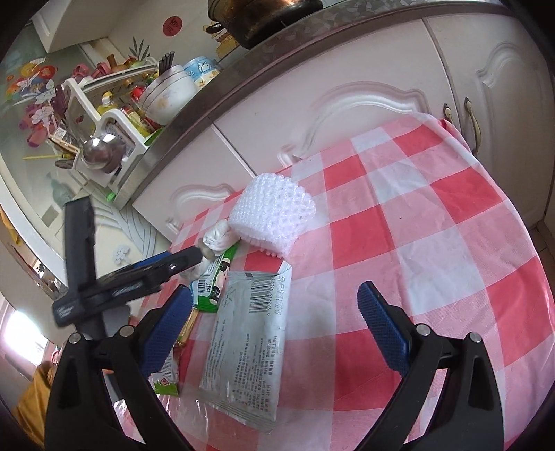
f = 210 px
1. Depth reading at the small green-edged snack packet at (167, 378)? Measure in cm.
16.9 centimetres
2. Say the depth of the spot at (340, 377). Measure in cm.
10.8 centimetres
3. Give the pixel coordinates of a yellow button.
I don't see a yellow button.
4. Next: the spot at (240, 143) or the spot at (328, 107), which is closer to the camera?
the spot at (328, 107)
